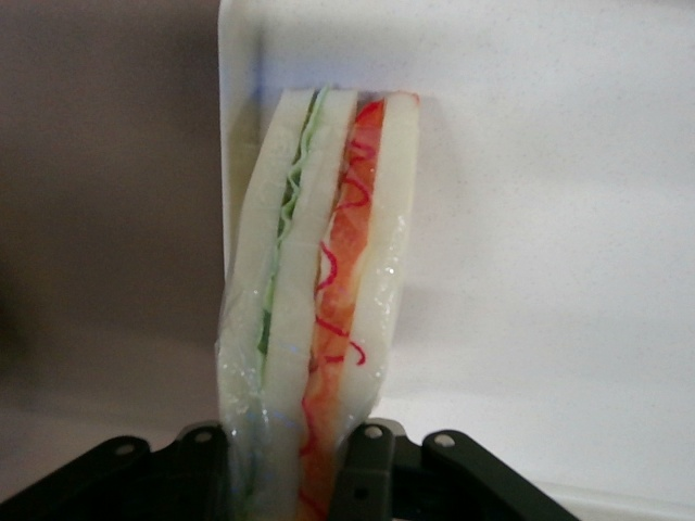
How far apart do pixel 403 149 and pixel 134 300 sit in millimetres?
154

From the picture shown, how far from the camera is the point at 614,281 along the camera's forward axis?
6.96 inches

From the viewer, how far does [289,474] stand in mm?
117

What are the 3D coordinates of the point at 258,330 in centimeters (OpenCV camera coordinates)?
(-2.8, 1.9, 12.7)

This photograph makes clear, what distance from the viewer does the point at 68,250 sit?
0.197 m

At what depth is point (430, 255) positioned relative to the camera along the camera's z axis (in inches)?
6.99

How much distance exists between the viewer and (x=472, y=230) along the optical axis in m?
0.170

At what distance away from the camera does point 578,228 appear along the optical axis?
0.544 feet

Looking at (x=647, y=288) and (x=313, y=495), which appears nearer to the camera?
(x=313, y=495)

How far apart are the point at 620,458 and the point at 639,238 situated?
5.51 inches

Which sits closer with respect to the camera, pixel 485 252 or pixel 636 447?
pixel 485 252

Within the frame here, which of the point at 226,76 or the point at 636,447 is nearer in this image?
the point at 226,76

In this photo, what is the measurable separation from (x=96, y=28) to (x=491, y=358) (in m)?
0.211

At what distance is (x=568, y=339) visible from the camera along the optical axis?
19.4cm

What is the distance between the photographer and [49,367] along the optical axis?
24.1 centimetres

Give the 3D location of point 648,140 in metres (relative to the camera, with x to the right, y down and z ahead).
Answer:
(0.105, -0.044, 0.147)

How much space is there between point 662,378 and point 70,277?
29.2 centimetres

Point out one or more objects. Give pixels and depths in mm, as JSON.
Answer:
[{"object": "sandwich", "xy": [316, 294], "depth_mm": 129}]
